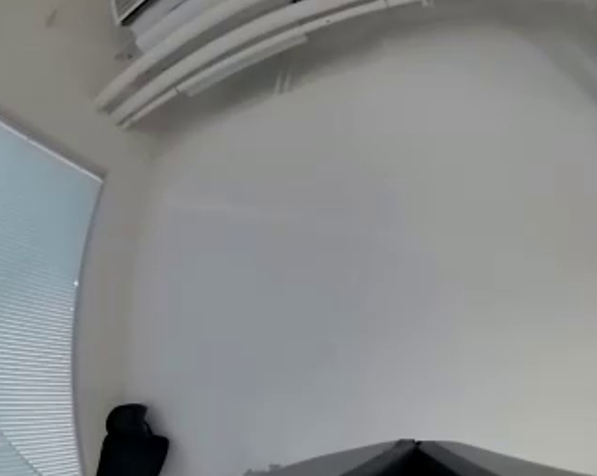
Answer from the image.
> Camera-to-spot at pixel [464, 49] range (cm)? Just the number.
117.9
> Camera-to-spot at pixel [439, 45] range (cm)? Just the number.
126.0
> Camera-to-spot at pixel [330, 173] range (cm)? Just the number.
121.8
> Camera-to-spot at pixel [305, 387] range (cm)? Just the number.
91.9
